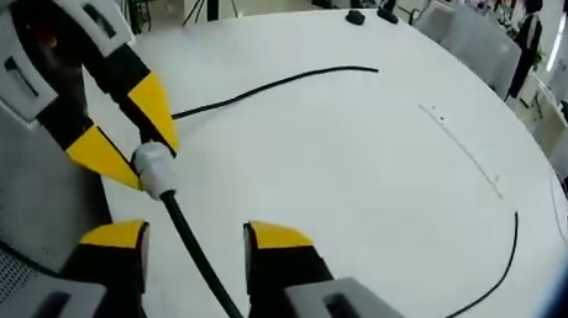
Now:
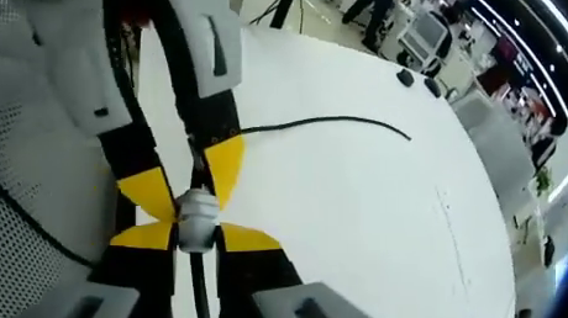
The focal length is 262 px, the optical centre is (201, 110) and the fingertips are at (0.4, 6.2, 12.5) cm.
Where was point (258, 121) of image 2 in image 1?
[207, 100]
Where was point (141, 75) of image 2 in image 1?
[87, 98]
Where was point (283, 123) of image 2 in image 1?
[233, 97]
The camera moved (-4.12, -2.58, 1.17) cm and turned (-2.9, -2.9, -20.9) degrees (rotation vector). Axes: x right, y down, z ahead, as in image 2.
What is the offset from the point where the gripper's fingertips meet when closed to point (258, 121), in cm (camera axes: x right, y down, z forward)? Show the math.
Match in image 1: (207, 100)
Lens distortion: small
Without the rotation = (207, 100) rotated by (2.9, 2.9, 20.9) degrees = (226, 92)
Disparity in x = 226 - 258 = -32 px
Pixels from centre = 226 - 201 = 25 px
Depth = (focal length * move right - pixels from centre * move ahead) / disparity = (262 * (-4.12) - 25 * 1.17) / (-32) = (-1079.44 - 29.25) / (-32) = -1108.69 / (-32) = 34.6 cm
Right of the camera ~ 7.8 cm
Down from the camera ~ 1.5 cm
From the fingertips = (right, down, depth) - fingertips = (7.8, 1.5, 34.6) - (0.4, 6.2, 12.5) = (7.4, -4.7, 22.1) cm
Between the fingers? no
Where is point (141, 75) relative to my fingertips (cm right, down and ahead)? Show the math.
Match in image 1: (87, 98)
Lens distortion: too large to triangulate
Depth ~ 35.5 cm
Right of the camera ~ -8.3 cm
Down from the camera ~ -4.9 cm
From the fingertips = (right, down, depth) - fingertips = (-8.3, -4.9, 35.5) - (0.4, 6.2, 12.5) = (-8.7, -11.1, 23.0) cm
Between the fingers? no
